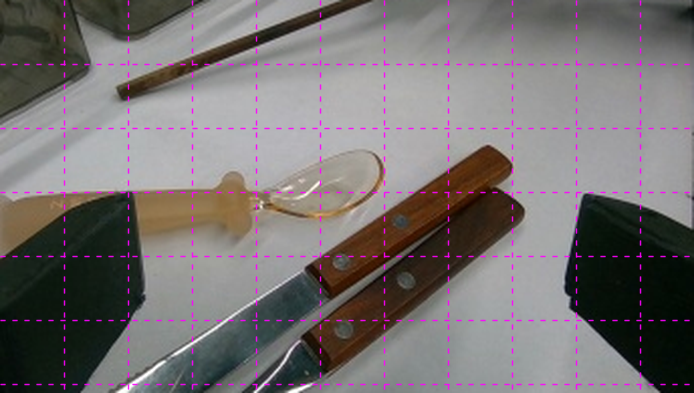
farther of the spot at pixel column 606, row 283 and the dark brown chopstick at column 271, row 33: dark brown chopstick at column 271, row 33
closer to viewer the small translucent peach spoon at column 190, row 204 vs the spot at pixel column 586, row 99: small translucent peach spoon at column 190, row 204
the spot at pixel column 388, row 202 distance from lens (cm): 17.7
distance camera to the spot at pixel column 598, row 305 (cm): 8.1
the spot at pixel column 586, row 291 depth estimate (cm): 8.3
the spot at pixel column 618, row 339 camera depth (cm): 7.9
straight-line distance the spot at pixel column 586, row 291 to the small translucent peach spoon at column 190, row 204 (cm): 11.7
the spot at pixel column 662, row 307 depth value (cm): 7.1
